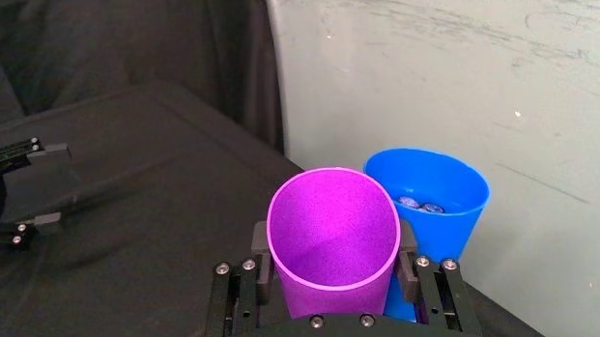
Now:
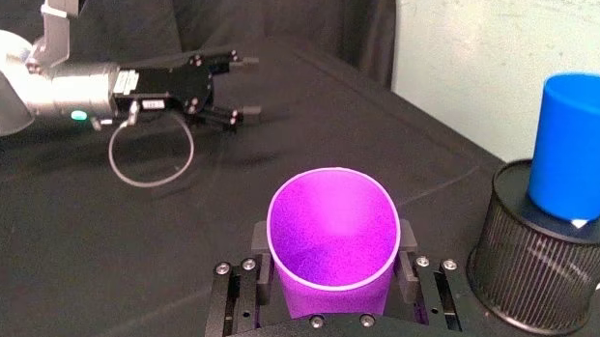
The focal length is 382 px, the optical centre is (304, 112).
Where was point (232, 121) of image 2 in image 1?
[16, 239]
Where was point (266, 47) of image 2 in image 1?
[129, 99]
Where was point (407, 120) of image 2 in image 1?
[273, 175]
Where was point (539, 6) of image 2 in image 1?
[399, 34]
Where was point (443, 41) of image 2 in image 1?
[322, 70]
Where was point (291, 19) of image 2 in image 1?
[158, 63]
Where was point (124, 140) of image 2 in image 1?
out of view
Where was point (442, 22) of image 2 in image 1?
[318, 51]
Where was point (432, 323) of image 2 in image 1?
on the gripper
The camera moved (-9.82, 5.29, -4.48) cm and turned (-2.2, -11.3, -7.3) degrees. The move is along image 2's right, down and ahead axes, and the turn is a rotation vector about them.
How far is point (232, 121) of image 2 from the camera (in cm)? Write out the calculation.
In image 1: (16, 239)
Lens distortion: small
Without the rotation = (16, 239) rotated by (2.2, 11.3, 7.3) degrees = (111, 181)
Parallax in x = 111 − 232 = -121 px
Pixels from centre = 111 − 304 = -193 px
Depth = (focal length × move right − pixels from centre × move ahead) ÷ parallax = (382 × (-9.82) − (-193) × (-4.48)) ÷ (-121) = (-3751.24 − 864.64) ÷ (-121) = -4615.88 ÷ (-121) = 38.1 cm
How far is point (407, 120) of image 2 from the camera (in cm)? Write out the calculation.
In image 1: (273, 175)
Lens distortion: small
Without the rotation = (273, 175) rotated by (2.2, 11.3, 7.3) degrees = (342, 160)
Parallax in x = 342 − 407 = -65 px
Pixels from centre = 342 − 304 = 38 px
Depth = (focal length × move right − pixels from centre × move ahead) ÷ parallax = (382 × (-9.82) − 38 × (-4.48)) ÷ (-65) = (-3751.24 − (-170.24)) ÷ (-65) = -3581 ÷ (-65) = 55.1 cm
